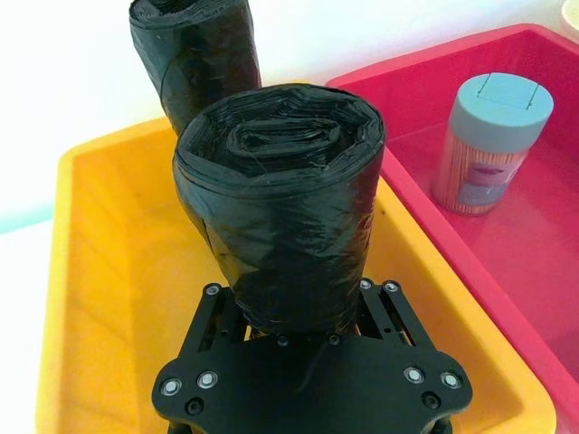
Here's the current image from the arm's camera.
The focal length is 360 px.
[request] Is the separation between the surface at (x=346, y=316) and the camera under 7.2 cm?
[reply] No
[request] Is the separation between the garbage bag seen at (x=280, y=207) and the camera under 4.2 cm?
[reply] No
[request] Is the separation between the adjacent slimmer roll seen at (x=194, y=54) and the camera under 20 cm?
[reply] Yes
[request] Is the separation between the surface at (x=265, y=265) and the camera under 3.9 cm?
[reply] No
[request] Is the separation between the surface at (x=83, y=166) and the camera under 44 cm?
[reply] Yes
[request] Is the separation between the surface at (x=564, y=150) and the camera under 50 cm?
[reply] Yes
